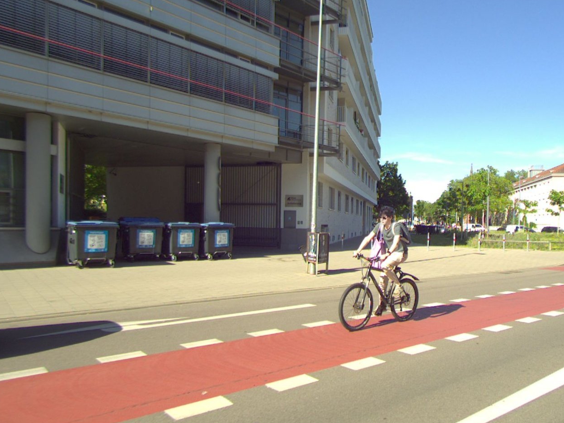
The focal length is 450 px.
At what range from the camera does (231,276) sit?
1252 centimetres

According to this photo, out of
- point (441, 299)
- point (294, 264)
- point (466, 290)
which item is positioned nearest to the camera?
point (441, 299)

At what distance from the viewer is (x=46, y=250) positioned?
1372cm

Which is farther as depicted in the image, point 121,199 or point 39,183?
point 121,199

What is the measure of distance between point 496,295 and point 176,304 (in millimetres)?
6925

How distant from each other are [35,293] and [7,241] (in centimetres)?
469

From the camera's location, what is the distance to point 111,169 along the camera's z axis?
27008 mm

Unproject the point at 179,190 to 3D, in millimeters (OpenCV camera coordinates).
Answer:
(-5625, -1100, 25654)

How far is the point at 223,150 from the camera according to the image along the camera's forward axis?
65.6 feet

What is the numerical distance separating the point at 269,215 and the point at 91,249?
11.3 metres

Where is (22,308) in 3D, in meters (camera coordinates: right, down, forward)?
(-4.47, 1.64, 8.20)

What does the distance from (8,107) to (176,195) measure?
12.6m

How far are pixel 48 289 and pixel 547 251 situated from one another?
23.6 m

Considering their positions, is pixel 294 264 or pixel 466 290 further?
pixel 294 264

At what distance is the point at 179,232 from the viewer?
15983mm

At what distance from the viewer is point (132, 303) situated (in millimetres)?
8872

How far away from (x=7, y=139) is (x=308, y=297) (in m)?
9.94

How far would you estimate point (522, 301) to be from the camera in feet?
29.1

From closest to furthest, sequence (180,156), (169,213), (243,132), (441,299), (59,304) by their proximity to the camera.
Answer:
(59,304) → (441,299) → (243,132) → (180,156) → (169,213)

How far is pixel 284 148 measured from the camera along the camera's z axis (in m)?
22.2

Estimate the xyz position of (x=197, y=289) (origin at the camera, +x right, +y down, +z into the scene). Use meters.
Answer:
(-1.92, 1.73, 10.44)

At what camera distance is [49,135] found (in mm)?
14336

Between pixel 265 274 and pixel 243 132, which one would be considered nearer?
pixel 265 274
